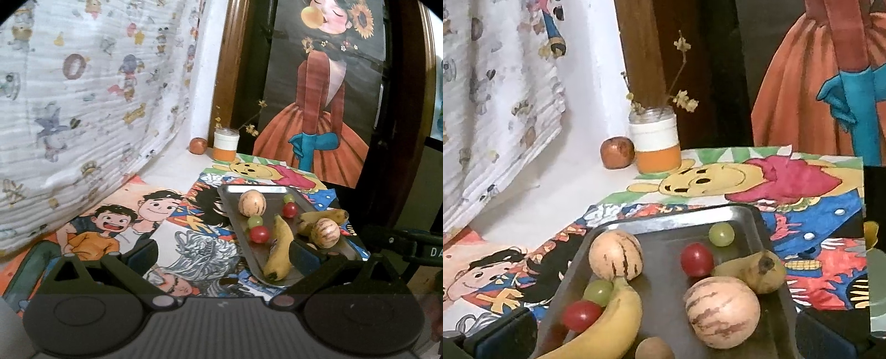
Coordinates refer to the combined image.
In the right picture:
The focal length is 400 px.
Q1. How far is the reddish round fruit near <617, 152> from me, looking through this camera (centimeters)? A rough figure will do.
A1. 75 cm.

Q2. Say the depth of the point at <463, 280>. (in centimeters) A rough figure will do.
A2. 43 cm.

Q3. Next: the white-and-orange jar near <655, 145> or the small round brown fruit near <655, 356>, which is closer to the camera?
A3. The small round brown fruit.

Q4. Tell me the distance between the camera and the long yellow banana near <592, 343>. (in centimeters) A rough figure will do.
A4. 26 cm.

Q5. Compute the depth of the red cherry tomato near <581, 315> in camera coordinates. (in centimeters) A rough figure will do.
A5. 30 cm.

